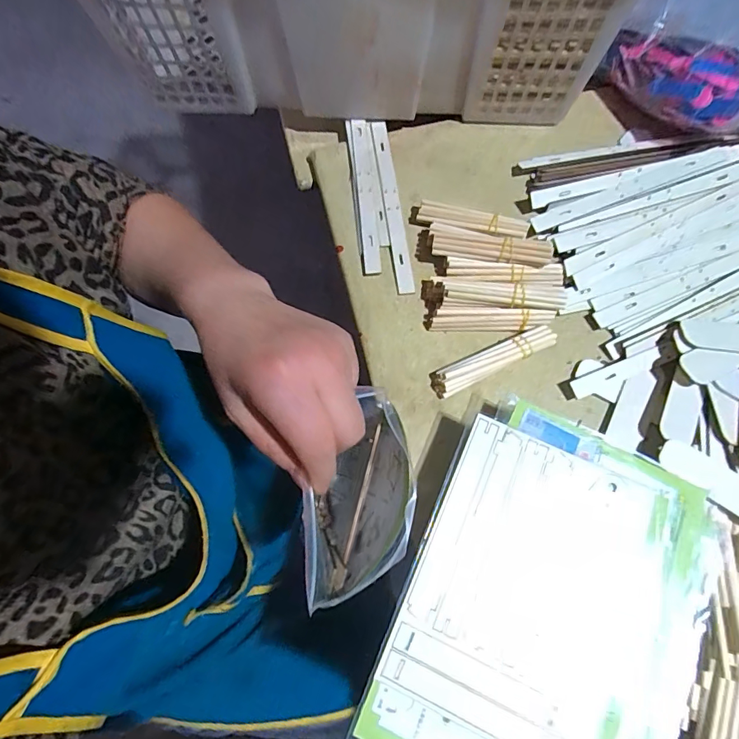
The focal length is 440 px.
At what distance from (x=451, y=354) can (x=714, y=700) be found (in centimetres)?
28.5

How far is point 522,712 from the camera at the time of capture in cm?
26.4

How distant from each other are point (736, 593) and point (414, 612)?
8.57 inches

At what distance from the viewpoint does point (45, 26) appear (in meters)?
0.382

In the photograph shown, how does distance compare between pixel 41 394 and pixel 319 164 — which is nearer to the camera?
pixel 41 394

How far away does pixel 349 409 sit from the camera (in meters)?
0.248

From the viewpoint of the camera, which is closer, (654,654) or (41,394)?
(41,394)

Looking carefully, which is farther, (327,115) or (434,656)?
(327,115)

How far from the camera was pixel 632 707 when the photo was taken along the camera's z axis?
0.273 metres

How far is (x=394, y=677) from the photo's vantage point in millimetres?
265

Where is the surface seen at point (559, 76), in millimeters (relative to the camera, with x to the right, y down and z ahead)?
(177, -272, 411)

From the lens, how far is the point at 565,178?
422mm

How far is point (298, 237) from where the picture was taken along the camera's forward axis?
0.493 metres

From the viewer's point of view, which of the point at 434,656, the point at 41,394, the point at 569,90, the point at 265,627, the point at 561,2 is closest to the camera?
the point at 41,394

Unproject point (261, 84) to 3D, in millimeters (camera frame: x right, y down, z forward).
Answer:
(-107, -281, 437)

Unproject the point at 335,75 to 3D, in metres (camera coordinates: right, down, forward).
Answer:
(-0.031, -0.263, 0.396)

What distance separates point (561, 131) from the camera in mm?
452

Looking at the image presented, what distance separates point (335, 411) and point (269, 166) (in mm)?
350

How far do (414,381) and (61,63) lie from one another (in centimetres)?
43.5

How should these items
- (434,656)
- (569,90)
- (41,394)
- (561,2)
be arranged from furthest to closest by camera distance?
(569,90) > (561,2) > (434,656) > (41,394)

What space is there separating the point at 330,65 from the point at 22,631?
0.451 m

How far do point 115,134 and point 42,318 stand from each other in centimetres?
32.3

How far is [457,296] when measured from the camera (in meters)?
0.371
